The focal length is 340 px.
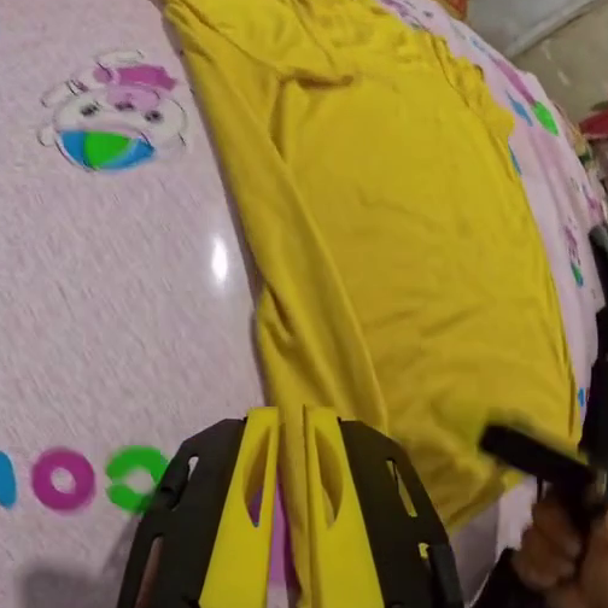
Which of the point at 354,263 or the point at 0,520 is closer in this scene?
the point at 0,520

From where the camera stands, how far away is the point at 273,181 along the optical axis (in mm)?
226

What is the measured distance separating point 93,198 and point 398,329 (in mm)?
219

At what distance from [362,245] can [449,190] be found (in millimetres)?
149

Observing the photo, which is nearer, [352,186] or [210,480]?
[210,480]

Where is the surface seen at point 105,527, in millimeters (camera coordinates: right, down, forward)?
(-107, 111, 132)

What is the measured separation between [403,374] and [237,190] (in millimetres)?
168

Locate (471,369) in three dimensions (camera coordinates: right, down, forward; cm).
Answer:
(14.6, 4.9, 27.5)

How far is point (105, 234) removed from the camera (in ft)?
0.59

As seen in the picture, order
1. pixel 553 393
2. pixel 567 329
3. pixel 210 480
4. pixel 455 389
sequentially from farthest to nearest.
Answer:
pixel 567 329 → pixel 553 393 → pixel 455 389 → pixel 210 480

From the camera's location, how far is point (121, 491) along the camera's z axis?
142 mm

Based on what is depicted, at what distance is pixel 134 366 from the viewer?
0.544 feet

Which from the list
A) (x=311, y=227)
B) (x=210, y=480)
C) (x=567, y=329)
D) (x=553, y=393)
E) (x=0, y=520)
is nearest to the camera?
(x=210, y=480)

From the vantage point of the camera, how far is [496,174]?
399mm

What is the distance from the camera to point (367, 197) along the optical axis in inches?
10.62

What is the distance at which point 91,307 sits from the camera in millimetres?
165

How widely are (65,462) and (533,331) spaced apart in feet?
1.47

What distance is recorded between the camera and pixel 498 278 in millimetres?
333

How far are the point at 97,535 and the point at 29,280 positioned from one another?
0.14m

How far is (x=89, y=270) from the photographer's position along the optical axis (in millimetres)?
170

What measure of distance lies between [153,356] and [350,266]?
0.468 ft

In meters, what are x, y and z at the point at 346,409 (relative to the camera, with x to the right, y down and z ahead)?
(0.027, 0.064, 0.202)

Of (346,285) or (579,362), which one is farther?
(579,362)
